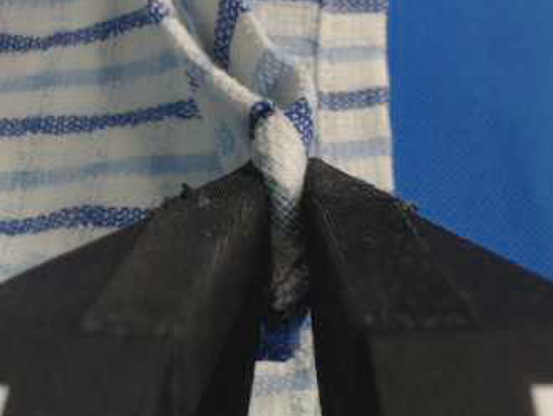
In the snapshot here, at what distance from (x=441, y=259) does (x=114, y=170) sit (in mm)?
130

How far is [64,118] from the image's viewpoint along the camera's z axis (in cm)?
22.7

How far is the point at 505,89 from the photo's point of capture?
262 mm

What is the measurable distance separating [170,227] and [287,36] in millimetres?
144

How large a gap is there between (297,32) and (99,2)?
4.8 cm

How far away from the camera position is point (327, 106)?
243 mm

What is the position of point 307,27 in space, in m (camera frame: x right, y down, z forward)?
(0.007, -0.043, 0.250)

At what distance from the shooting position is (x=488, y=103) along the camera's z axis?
0.260 meters

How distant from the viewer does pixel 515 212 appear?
24.9 cm

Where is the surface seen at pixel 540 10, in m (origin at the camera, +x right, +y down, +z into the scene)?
(0.068, -0.051, 0.274)

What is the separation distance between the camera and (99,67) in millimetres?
227

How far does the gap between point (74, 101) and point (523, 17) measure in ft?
0.390

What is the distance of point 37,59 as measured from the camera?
0.233m

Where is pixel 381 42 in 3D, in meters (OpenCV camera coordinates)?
(0.025, -0.039, 0.251)

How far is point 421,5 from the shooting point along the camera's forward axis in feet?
0.883

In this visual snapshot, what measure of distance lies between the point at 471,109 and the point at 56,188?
0.102m

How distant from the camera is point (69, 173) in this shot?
221 mm
